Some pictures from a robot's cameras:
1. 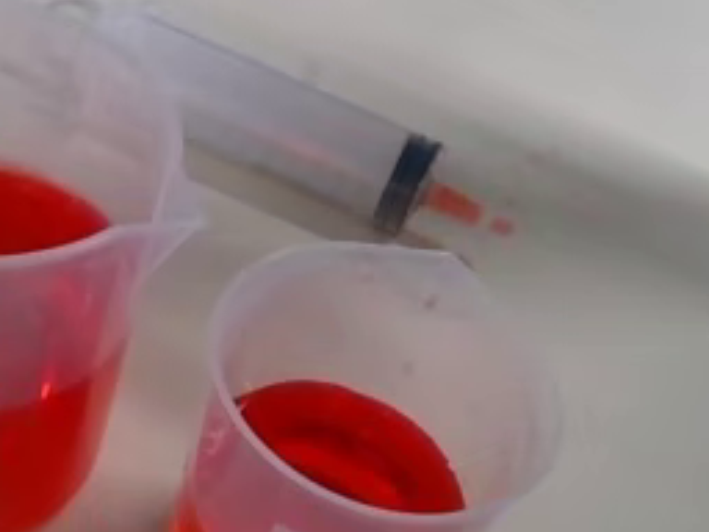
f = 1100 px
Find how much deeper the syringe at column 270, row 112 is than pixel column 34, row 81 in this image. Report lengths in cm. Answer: 14.0 cm
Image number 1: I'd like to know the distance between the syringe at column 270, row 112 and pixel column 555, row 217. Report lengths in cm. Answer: 11.5 cm
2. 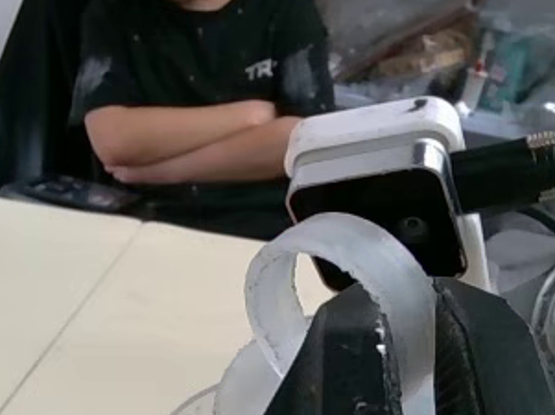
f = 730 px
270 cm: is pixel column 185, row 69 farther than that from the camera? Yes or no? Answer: No
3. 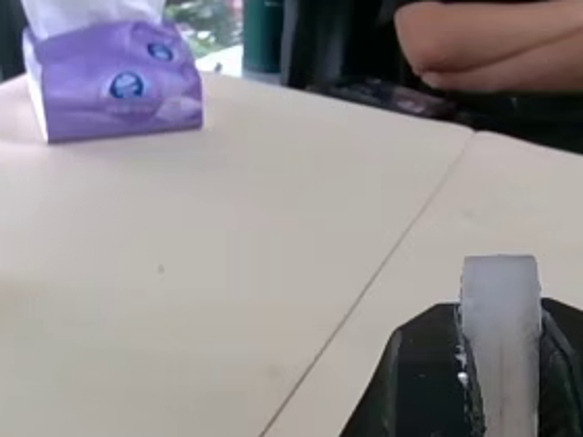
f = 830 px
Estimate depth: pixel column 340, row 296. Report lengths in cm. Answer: 48.6 cm
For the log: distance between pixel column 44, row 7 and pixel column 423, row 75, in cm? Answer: 63.0 cm
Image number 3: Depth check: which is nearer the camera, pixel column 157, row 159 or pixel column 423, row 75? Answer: Pixel column 157, row 159
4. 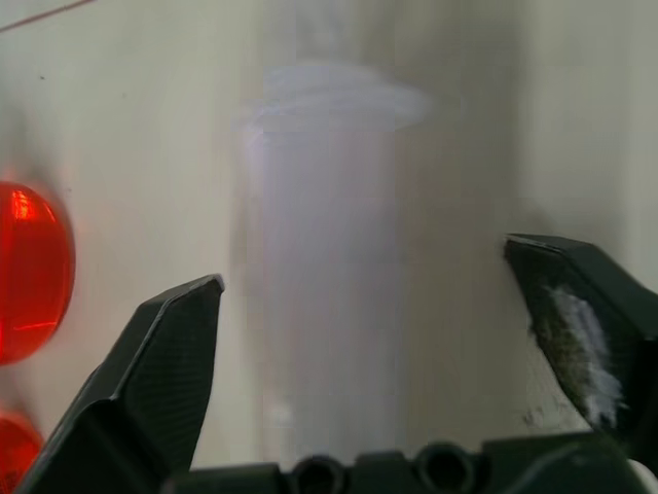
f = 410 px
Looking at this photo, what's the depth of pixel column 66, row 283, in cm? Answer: 16.3 cm
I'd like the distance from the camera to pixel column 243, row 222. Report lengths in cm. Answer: 11.6 cm
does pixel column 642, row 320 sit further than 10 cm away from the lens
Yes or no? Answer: No
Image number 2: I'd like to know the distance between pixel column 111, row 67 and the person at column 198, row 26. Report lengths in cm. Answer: 15.1 cm
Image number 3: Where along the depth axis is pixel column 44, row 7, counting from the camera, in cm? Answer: 60.8 cm
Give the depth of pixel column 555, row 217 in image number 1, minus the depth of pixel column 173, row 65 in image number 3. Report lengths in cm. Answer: -21.5 cm
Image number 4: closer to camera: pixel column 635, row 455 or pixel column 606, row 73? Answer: Pixel column 635, row 455
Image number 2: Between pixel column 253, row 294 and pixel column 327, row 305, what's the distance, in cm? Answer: 5.2 cm
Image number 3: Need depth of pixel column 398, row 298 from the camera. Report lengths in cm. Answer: 48.4 cm
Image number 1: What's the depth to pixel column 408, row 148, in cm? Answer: 40.0 cm
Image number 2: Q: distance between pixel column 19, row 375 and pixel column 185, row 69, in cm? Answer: 76.9 cm
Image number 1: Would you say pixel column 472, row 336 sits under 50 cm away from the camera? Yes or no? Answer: Yes
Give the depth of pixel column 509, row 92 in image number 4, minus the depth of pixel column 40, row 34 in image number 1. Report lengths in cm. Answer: -17.0 cm
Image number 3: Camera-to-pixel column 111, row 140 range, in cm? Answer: 66.0 cm
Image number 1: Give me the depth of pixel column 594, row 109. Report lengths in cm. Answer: 49.7 cm
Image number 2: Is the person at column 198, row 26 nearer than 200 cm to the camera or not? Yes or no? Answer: Yes
